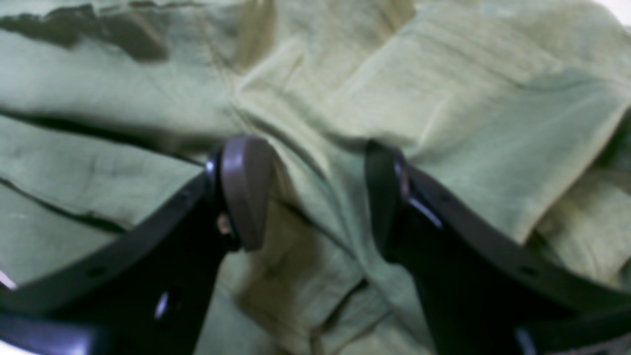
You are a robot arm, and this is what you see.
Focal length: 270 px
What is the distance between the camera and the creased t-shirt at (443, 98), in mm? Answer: 105
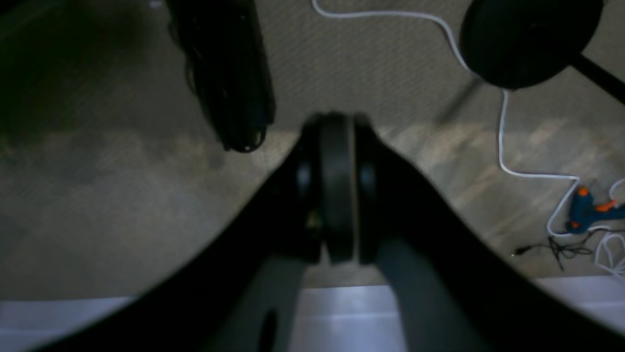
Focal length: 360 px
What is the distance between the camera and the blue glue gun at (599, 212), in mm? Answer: 855
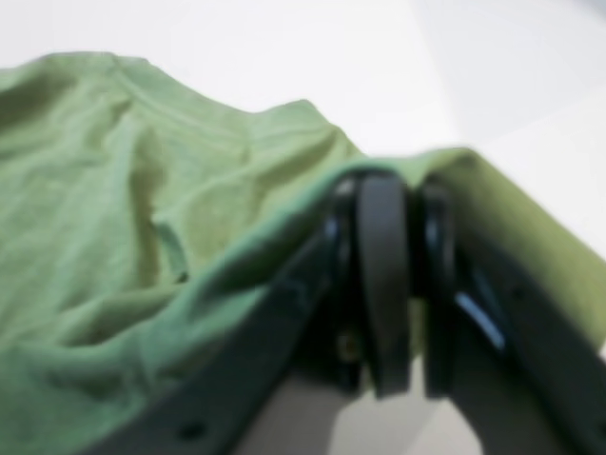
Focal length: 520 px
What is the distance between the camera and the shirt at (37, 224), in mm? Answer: 281
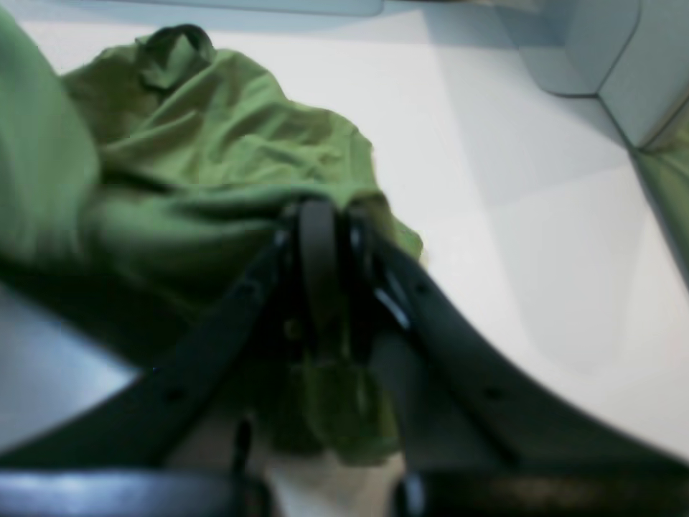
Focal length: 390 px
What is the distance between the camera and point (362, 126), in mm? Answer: 393
